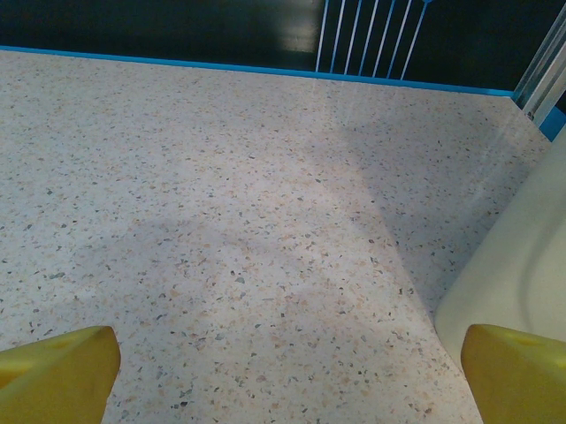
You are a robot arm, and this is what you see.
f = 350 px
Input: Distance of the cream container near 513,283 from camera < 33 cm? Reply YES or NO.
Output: YES
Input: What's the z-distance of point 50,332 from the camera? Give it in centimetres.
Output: 16.9 cm
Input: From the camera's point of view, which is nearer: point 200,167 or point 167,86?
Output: Point 200,167
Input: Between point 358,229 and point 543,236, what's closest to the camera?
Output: Point 543,236
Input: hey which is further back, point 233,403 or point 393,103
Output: Point 393,103
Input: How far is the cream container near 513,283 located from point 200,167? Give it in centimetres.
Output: 21.5 cm
